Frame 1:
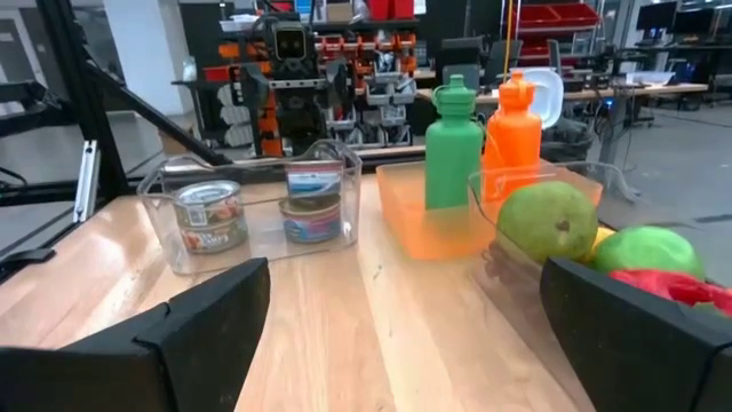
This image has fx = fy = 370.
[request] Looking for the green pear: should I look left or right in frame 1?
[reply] Right
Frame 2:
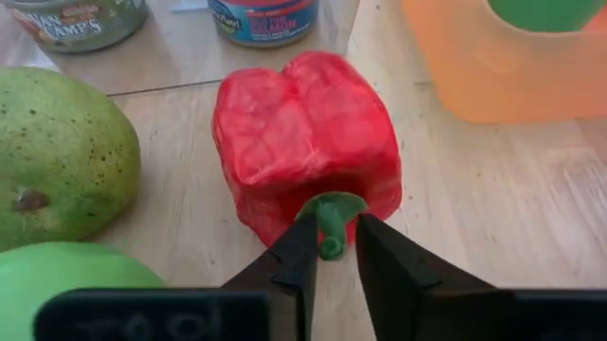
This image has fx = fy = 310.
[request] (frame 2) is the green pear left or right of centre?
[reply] Left
